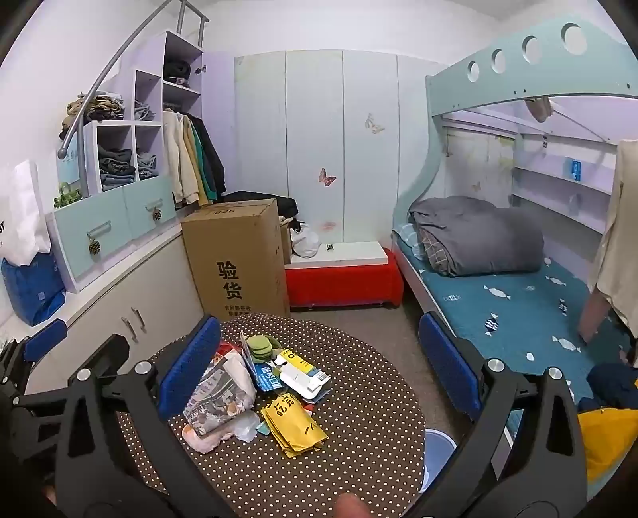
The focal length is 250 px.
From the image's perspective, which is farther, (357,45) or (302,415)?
(357,45)

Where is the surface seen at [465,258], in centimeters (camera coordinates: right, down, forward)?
(78.0, 6.6, 115.1)

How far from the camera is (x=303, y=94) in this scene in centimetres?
146.5

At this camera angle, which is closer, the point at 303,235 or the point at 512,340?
the point at 512,340

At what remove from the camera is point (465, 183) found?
5.418 feet

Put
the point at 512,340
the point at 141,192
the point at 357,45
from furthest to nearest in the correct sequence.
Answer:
the point at 357,45, the point at 141,192, the point at 512,340

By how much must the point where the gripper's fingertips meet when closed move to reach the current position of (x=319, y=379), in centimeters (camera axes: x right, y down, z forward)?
(-0.2, 16.8, 20.9)

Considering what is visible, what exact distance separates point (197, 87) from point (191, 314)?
1515mm

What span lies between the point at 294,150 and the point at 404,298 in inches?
53.05

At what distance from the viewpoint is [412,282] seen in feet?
4.645

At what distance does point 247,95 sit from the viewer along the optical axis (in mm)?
1449

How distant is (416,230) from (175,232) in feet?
4.802

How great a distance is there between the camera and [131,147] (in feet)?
2.617

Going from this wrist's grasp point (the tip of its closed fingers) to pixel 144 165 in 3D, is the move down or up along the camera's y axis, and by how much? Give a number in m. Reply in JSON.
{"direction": "up", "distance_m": 0.435}

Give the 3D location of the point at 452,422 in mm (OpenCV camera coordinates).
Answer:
(610, 809, 787)

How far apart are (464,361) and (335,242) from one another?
5.892ft

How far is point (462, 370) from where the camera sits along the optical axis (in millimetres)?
68

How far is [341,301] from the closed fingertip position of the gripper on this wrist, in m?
1.543

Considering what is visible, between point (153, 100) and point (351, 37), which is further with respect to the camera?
point (351, 37)

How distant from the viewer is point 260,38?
1.284 m

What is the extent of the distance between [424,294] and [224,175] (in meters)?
1.484

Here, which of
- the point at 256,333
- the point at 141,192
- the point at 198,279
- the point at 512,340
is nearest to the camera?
the point at 256,333

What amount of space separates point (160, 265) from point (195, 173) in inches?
22.14

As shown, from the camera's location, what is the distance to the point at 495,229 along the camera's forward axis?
1169mm

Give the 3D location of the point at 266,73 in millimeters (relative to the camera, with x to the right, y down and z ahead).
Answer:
(-373, -1213, 1396)

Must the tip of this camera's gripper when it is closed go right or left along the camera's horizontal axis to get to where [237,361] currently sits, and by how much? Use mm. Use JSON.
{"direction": "left", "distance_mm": 132}

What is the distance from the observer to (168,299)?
37.35 inches
